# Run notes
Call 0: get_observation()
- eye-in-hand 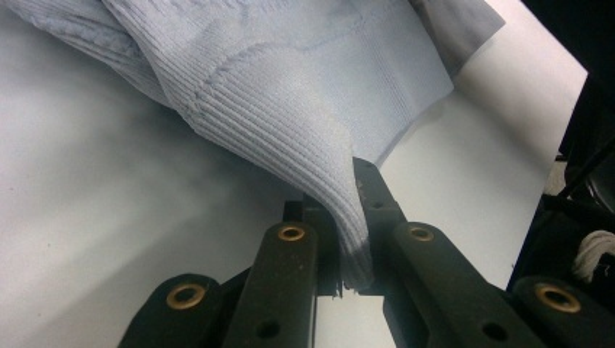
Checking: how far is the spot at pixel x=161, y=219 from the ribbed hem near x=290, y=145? 6.1 cm
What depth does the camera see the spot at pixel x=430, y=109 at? 19.9 cm
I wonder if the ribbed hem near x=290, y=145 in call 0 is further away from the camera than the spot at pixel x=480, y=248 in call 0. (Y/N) N
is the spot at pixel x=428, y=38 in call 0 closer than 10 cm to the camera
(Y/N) N
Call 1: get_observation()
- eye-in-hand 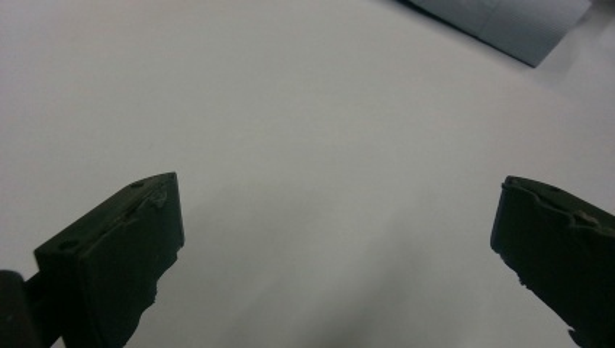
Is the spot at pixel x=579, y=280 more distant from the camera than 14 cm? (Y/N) N
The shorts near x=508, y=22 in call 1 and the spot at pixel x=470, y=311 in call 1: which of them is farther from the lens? the shorts near x=508, y=22 in call 1
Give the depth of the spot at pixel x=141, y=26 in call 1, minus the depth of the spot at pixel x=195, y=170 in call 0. 11.5 cm
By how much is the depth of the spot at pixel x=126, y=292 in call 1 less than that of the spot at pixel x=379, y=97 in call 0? 11.2 cm
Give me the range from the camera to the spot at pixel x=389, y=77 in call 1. 23.1 cm
